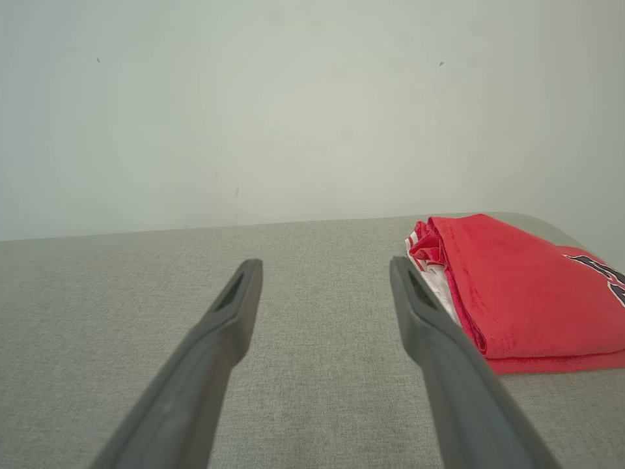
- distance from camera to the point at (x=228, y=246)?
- 0.415 m
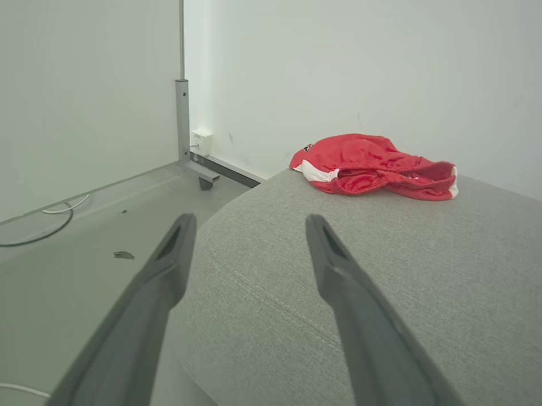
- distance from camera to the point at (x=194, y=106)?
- 1.065 m
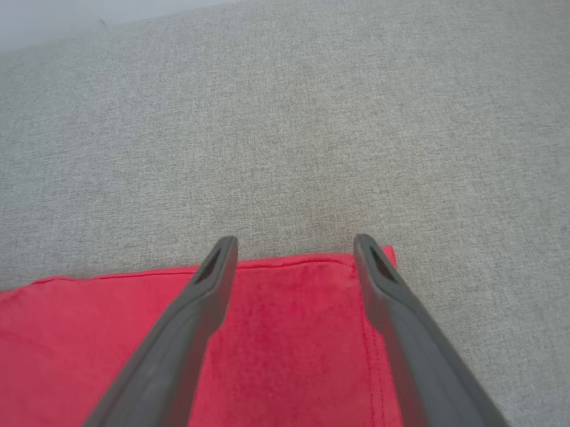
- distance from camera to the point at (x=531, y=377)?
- 0.134 m
